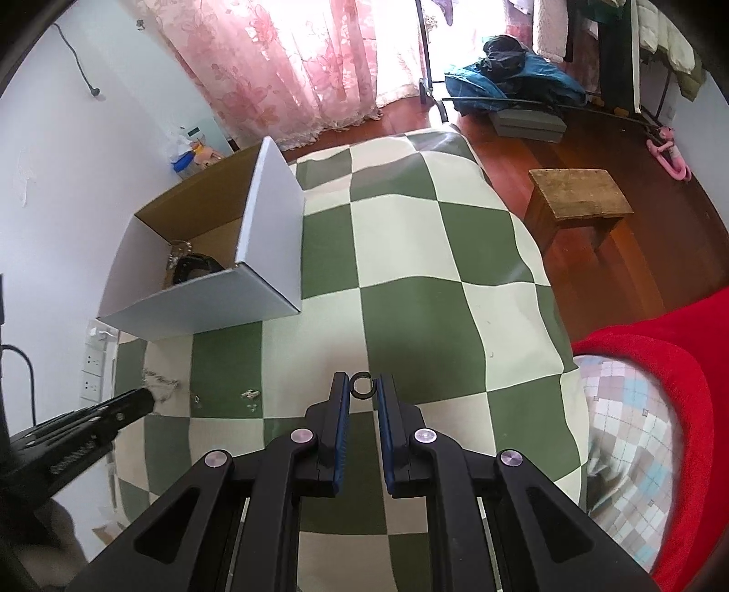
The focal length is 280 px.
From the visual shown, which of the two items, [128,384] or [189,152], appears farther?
[189,152]

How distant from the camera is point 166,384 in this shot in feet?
0.658

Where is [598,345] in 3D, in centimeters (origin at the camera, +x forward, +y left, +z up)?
(23.2, -26.7, -4.0)

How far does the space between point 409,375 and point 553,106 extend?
1240 mm

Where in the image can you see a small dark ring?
(363, 385)

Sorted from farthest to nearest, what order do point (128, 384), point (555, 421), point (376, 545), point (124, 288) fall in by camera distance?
point (128, 384) → point (124, 288) → point (555, 421) → point (376, 545)

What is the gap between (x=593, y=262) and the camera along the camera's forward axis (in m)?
0.602

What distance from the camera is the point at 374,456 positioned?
146 mm

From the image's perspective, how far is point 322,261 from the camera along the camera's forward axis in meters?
0.203

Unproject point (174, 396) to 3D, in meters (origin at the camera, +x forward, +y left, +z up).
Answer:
(0.194, 0.162, -0.075)

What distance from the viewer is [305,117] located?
99.2cm

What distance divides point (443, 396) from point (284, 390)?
10.0 centimetres

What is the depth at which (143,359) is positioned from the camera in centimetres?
22.0

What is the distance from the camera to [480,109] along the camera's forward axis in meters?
0.809

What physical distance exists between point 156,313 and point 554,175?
0.768 meters

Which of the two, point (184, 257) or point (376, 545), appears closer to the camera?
point (376, 545)

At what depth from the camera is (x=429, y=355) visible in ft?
0.533

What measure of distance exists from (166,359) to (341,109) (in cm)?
117.4
